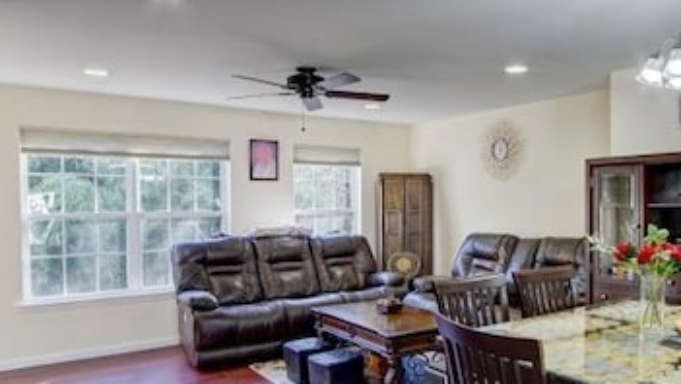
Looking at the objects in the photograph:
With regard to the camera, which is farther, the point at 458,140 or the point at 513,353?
the point at 458,140

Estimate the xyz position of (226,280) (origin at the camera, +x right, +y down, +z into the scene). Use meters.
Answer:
(-1.03, 0.83, 5.82)

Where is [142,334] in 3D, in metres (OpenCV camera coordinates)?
(-1.82, 1.36, 6.03)

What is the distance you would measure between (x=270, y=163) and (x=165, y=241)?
1313 millimetres

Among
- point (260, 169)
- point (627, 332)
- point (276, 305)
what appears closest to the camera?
point (627, 332)

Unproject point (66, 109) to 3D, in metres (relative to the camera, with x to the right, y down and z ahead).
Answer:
(-2.35, -0.72, 5.78)

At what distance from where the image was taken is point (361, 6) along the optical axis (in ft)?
10.1

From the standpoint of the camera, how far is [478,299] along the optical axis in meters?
2.69

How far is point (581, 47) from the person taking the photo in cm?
365

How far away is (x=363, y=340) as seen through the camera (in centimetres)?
414

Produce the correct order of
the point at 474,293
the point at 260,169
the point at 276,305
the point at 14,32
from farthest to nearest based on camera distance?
the point at 260,169 → the point at 276,305 → the point at 14,32 → the point at 474,293

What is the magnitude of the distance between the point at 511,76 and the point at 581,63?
0.64 metres

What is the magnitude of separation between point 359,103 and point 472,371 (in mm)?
4433

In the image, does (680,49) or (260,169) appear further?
(260,169)

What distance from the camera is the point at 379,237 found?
7247 millimetres

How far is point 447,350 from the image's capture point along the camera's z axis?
6.01 ft

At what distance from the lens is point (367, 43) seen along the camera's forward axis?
12.4 feet

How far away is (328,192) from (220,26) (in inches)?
153

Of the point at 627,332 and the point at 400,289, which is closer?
the point at 627,332

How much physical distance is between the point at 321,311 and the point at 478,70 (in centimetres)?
225

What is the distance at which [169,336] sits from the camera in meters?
6.17

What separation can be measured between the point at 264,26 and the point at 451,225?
4129mm

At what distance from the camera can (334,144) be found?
7114 mm
